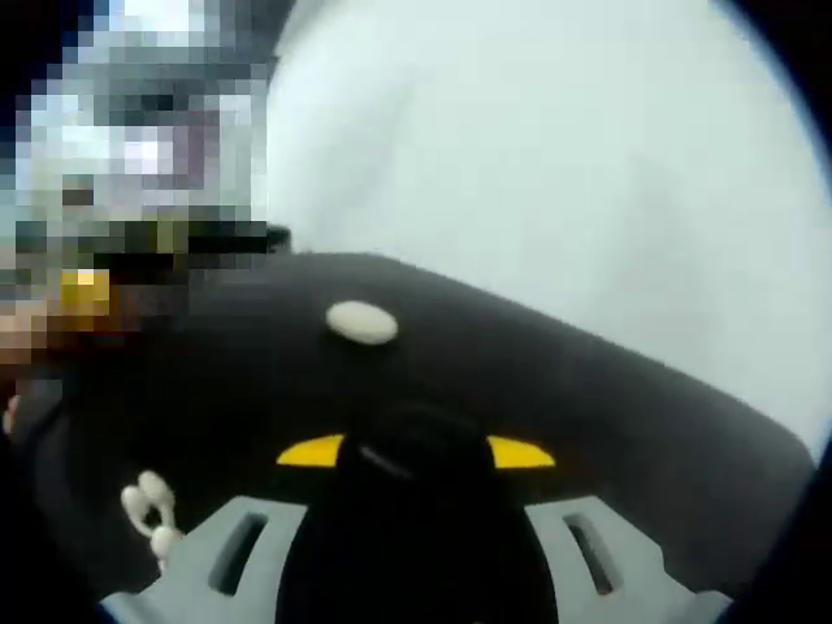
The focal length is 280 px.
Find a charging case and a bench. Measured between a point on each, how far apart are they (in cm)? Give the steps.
Charging case: pixel (360, 323), depth ≈ 22.3 cm
Bench: pixel (584, 390), depth ≈ 20.6 cm
Gap in the image plane ≈ 20.4 cm
Depth gap = 22.3 - 20.6 = 1.7 cm
Total distance = √(gap in the image plane² + depth gap²) = √(20.4² + 1.7²) = 20.5 cm
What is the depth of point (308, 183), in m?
0.930
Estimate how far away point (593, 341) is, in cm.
33.7
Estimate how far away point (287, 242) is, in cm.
111.0
